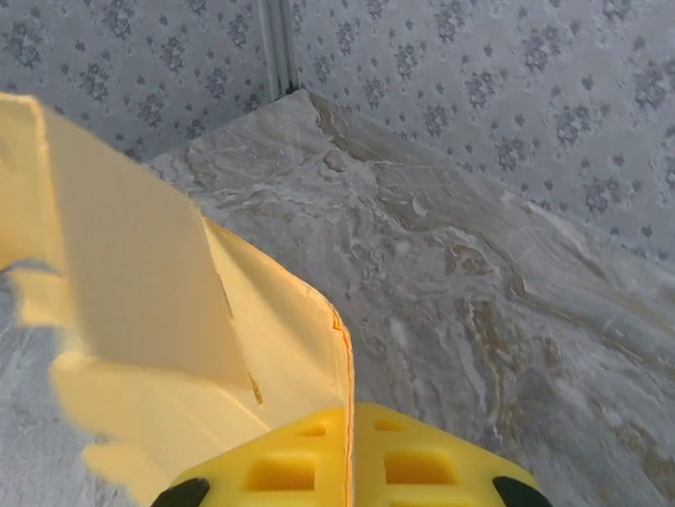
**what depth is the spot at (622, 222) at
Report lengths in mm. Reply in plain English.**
The distance from the camera to the spot at (622, 222) comes out to 495 mm.

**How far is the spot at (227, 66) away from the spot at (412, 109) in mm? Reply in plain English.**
Straight-line distance, the spot at (227, 66) to the spot at (412, 109): 312 mm.

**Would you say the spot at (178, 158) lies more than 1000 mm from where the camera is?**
No

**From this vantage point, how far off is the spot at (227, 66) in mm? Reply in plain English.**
The distance between the lens and the spot at (227, 66) is 723 mm.

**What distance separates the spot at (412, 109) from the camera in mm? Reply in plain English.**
Seen from the camera, the spot at (412, 109) lies at a depth of 635 mm.

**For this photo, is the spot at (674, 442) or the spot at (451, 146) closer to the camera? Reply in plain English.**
Comparing the spot at (674, 442) with the spot at (451, 146), the nearer to the camera is the spot at (674, 442).

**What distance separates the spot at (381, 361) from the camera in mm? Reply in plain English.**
The spot at (381, 361) is at a depth of 403 mm.

